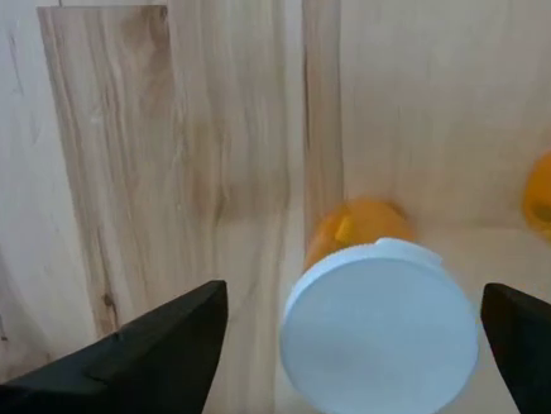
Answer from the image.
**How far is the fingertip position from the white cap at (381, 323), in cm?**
about 2.5cm

